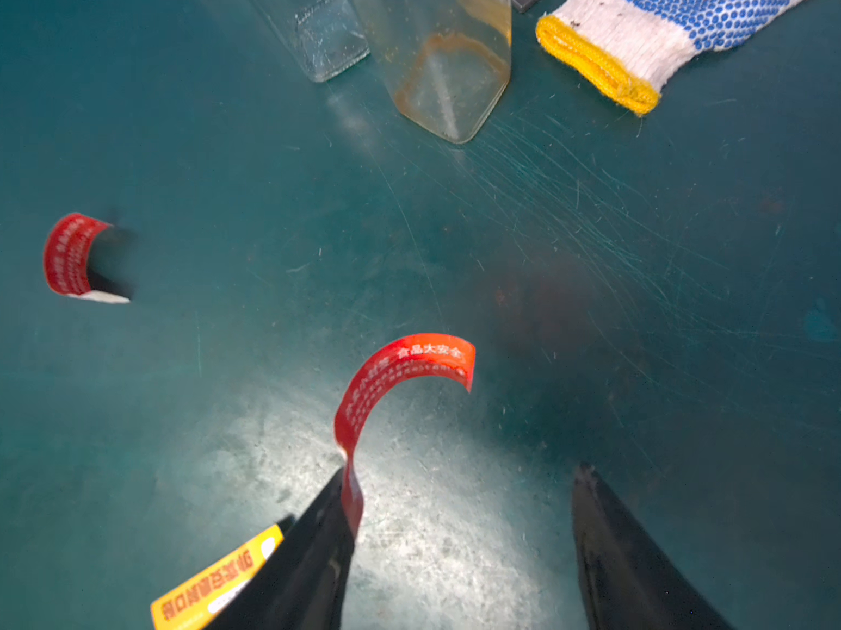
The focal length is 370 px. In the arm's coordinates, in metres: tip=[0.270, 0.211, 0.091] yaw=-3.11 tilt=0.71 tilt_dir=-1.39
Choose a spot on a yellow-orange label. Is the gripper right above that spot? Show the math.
Yellow-orange label: at (185, 610)
Where the gripper would land: (479, 439)
Gap right in the image ≈ -0.141 m
Gap up in the image ≈ -0.077 m
Image right, in the arm's axes = (cos(yaw), sin(yaw)) = (cos(-3.11), sin(-3.11)) = (-1.000, -0.032)
Image up, in the arm's axes = (-sin(yaw), cos(yaw)) = (0.032, -1.000)
Move = gap right × image right + gap up × image up = -0.141 × (-1.000, -0.032) + (-0.077) × (0.032, -1.000) = (0.139, 0.082) m
Goal = tip + move = (0.270, 0.211) + (0.139, 0.082) = (0.409, 0.293) m
Distance to move = √(0.139² + 0.082²) = 0.161 m
Lined up (within 0.02 m)? 0.161 ≥ 0.02, so no
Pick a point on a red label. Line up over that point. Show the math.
Red label: at (65, 259)
Where the gripper would land: (479, 439)
Gap right in the image ≈ -0.243 m
Gap up in the image ≈ 0.086 m
Image right, in the arm's axes = (cos(yaw), sin(yaw)) = (cos(-3.11), sin(-3.11)) = (-1.000, -0.032)
Image up, in the arm's axes = (-sin(yaw), cos(yaw)) = (0.032, -1.000)
Move = gap right × image right + gap up × image up = -0.243 × (-1.000, -0.032) + 0.086 × (0.032, -1.000) = (0.246, -0.078) m
Goal = tip + move = (0.270, 0.211) + (0.246, -0.078) = (0.516, 0.133) m
Distance to move = √(0.246² + (-0.078)²) = 0.258 m
Lined up to begin with (within 0.02 m)? 0.258 ≥ 0.02, so no
